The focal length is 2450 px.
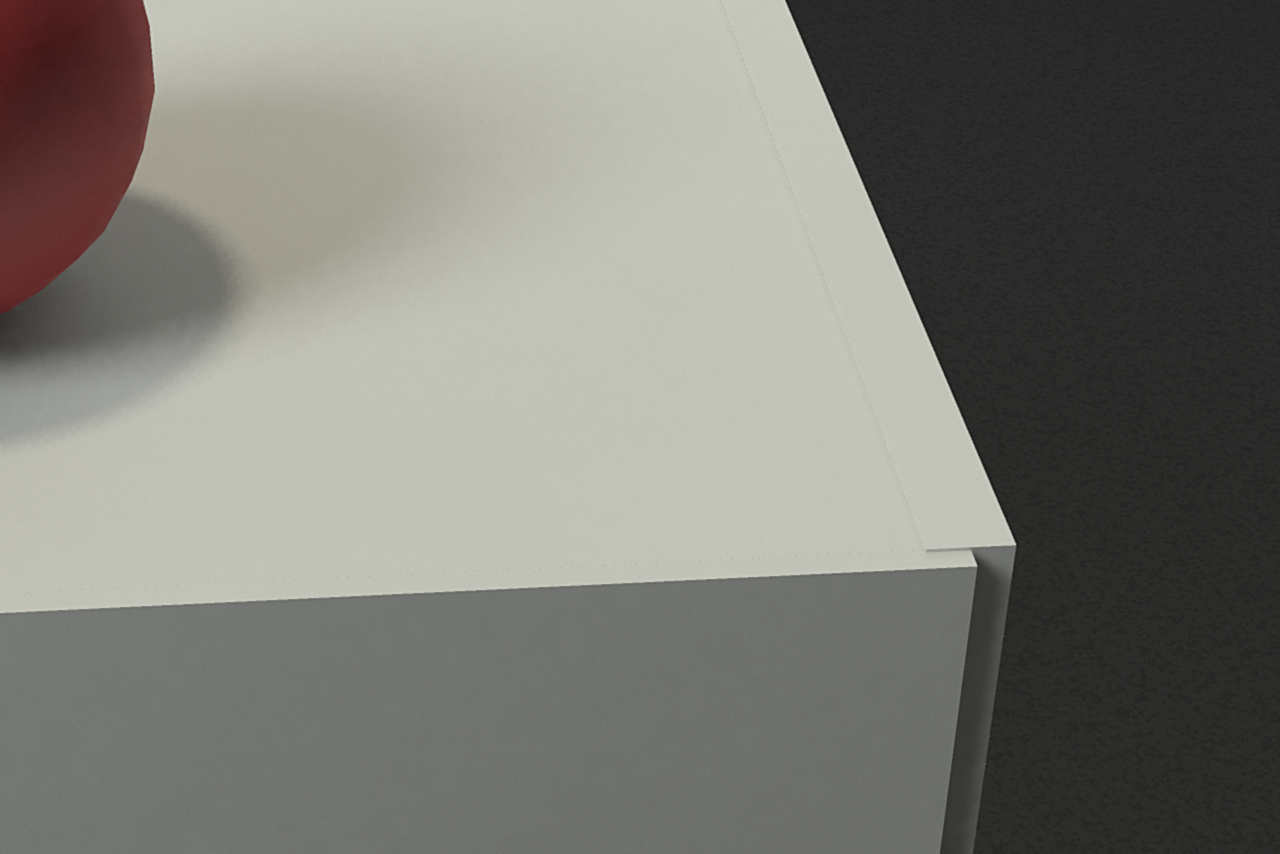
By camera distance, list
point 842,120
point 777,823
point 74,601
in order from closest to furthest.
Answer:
point 74,601 < point 777,823 < point 842,120

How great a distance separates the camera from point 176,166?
40.0 cm

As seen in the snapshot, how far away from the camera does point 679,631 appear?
1.029ft

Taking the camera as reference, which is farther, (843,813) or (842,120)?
(842,120)

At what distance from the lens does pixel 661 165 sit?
40.6 cm

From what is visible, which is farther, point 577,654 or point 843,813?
point 843,813

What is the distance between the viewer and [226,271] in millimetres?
372

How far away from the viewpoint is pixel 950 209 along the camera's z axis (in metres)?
1.58

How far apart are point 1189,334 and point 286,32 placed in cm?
108.3

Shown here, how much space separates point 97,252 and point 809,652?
132 millimetres

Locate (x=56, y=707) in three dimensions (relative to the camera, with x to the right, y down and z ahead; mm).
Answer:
(-73, 35, 308)

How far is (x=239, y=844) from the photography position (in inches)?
12.77

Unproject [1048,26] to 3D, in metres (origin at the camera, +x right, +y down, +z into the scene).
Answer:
(0.306, -0.300, 1.832)

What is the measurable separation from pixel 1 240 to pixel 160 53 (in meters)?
0.12

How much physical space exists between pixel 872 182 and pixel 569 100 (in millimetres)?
1199

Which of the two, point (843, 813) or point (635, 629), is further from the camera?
point (843, 813)

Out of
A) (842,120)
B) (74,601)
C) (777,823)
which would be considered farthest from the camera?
(842,120)

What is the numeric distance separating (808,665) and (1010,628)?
907 mm

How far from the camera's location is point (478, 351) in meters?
0.35

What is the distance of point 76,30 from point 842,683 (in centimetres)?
13.3

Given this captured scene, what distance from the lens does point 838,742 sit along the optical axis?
32.7 cm

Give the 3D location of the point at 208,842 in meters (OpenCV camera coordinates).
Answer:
(-0.057, 0.055, 0.323)

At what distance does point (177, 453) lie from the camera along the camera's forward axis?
0.33 meters
